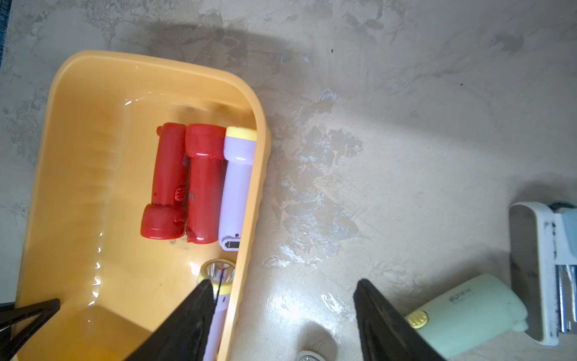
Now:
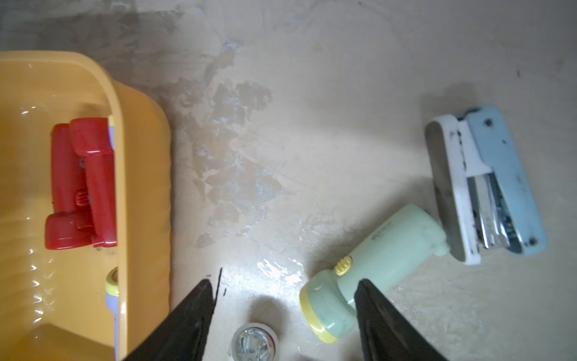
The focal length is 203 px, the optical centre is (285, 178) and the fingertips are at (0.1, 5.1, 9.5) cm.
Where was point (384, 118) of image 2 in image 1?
[470, 189]
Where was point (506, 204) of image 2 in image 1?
out of view
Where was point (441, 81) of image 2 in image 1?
[531, 168]
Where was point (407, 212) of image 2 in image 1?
[489, 284]
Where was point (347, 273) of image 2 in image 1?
[423, 327]
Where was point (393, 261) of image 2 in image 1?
[473, 328]
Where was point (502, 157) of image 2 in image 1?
out of view
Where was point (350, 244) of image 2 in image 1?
[418, 296]
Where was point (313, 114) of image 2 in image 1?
[400, 171]
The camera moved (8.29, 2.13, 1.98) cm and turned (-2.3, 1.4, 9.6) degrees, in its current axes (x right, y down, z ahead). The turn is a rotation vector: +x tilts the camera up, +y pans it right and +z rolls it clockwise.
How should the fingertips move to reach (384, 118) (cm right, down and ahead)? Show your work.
Match in image 1: (470, 189)
Lens distortion: small
Without the rotation = (470, 189) rotated by (2.3, -1.4, -9.6) degrees = (460, 151)
Shift in x = 460 − 384 = 76 px
Pixels from centre = 460 − 285 = 175 px
Depth = (focal length × move right − pixels from centre × move ahead) ÷ shift = (203 × 8.29 − 175 × 1.98) ÷ 76 = (1682.87 − 346.5) ÷ 76 = 1336.37 ÷ 76 = 17.6 cm
Right of the camera ≈ 8.6 cm
Down from the camera ≈ -4.9 cm
From the fingertips = (right, down, depth) − fingertips = (8.6, -4.9, 17.6) − (0.1, 5.1, 9.5) = (8.5, -10.0, 8.1) cm
Between the fingers? no
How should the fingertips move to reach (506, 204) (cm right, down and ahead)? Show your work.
Match in image 1: out of view, so can't triangulate
Depth by eye ≈ 13.9 cm
Right of the camera ≈ 15.2 cm
Down from the camera ≈ 1.6 cm
From the fingertips = (right, down, depth) − fingertips = (15.2, 1.6, 13.9) − (0.1, 5.1, 9.5) = (15.1, -3.5, 4.4) cm
Between the fingers? no
